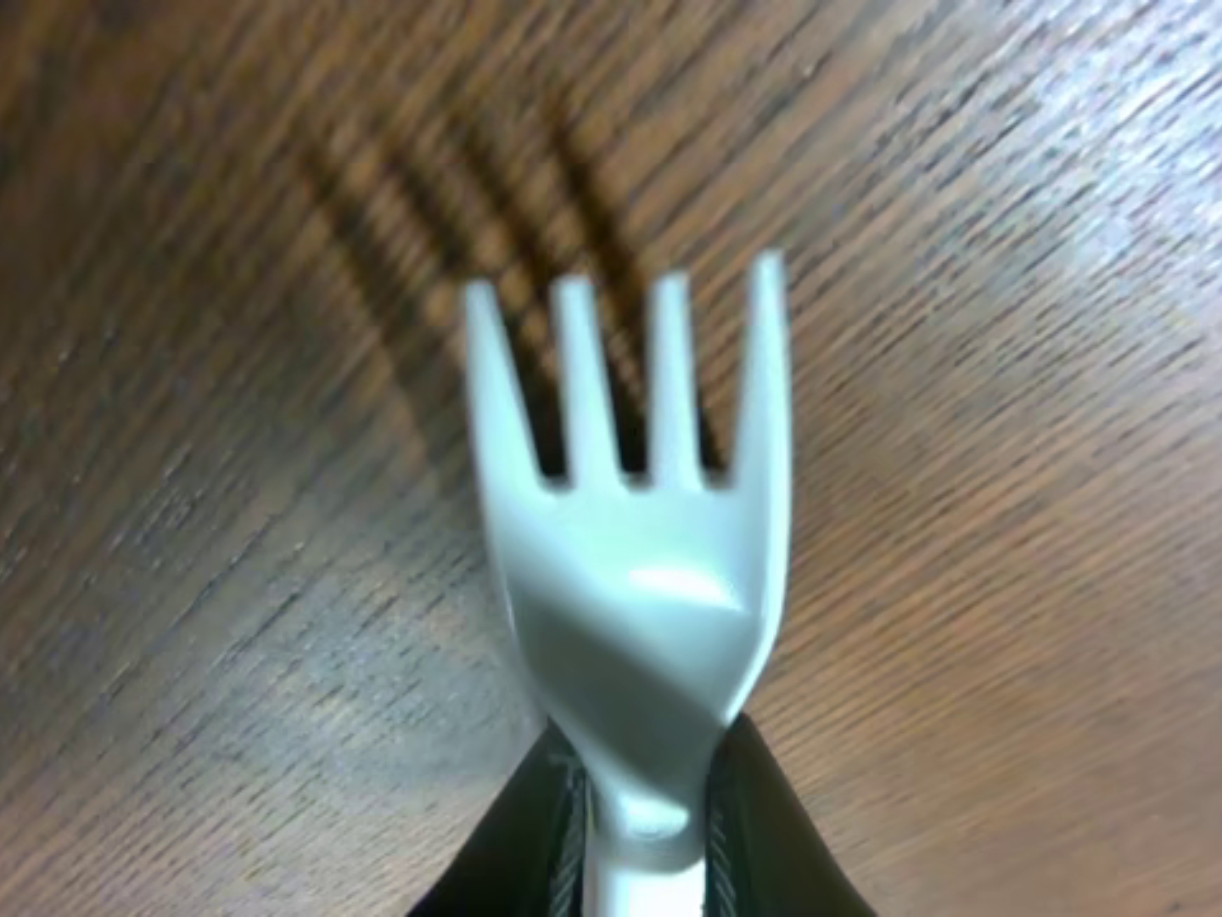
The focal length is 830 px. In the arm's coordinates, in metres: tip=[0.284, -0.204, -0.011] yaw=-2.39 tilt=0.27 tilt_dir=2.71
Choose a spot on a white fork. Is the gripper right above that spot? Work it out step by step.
White fork: pixel (637, 561)
Where the gripper would land: (619, 758)
Offset right in the image ≈ 0.002 m
Offset up in the image ≈ 0.033 m
Image right, in the arm's axes = (cos(yaw), sin(yaw)) = (cos(-2.39), sin(-2.39)) = (-0.731, -0.683)
Image up, in the arm's axes = (-sin(yaw), cos(yaw)) = (0.683, -0.731)
Move = offset right × image right + offset up × image up = 0.002 × (-0.731, -0.683) + 0.033 × (0.683, -0.731) = (0.021, -0.025) m
New position = tip + move = (0.284, -0.204) + (0.021, -0.025) = (0.305, -0.229) m
Length of the move = √(0.021² + (-0.025)²) = 0.033 m
Lined up (within 0.02 m)? 0.033 ≥ 0.02, so no
